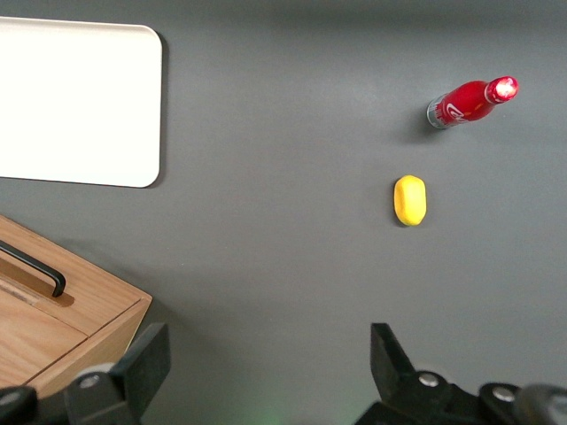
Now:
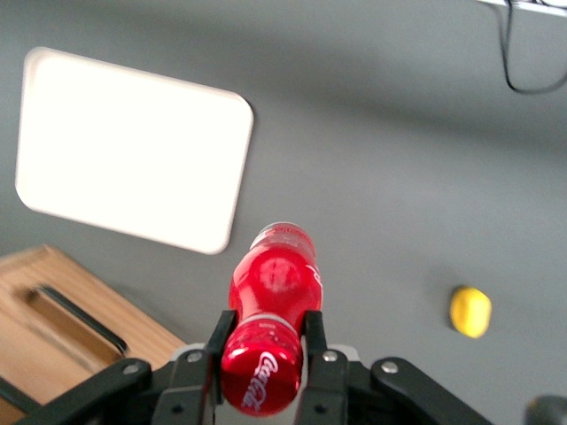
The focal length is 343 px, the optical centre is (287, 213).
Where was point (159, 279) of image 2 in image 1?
[101, 225]
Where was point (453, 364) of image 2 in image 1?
[409, 263]
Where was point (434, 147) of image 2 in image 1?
[341, 42]
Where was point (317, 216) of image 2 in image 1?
[242, 132]
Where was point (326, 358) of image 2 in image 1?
on the gripper
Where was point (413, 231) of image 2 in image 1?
[338, 130]
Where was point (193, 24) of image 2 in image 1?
out of view
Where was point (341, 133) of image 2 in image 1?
[249, 45]
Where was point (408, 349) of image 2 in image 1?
[361, 254]
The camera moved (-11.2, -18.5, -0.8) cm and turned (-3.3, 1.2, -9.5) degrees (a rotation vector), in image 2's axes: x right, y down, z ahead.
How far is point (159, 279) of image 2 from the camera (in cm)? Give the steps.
Match in image 1: (101, 225)
Lens distortion: small
Without the rotation = (101, 225) rotated by (3.3, -1.2, 9.5) degrees = (93, 173)
Shift in y = 173 - 279 = -106 px
Pixels from centre = 173 - 213 = -40 px
Depth = (focal length * move down - pixels from centre * move ahead) / shift = (343 * (-18.5) - (-40) * (-0.8)) / (-106) = (-6345.5 - 32) / (-106) = -6377.5 / (-106) = 60.2 cm
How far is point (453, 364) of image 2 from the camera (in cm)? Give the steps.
Match in image 1: (409, 263)
Lens distortion: small
Without the rotation = (409, 263) rotated by (3.3, -1.2, 9.5) degrees = (392, 261)
Shift in y = 261 - 364 = -103 px
Pixels from centre = 261 - 213 = 48 px
Depth = (focal length * move down - pixels from centre * move ahead) / shift = (343 * (-18.5) - 48 * (-0.8)) / (-103) = (-6345.5 - (-38.4)) / (-103) = -6307.1 / (-103) = 61.2 cm
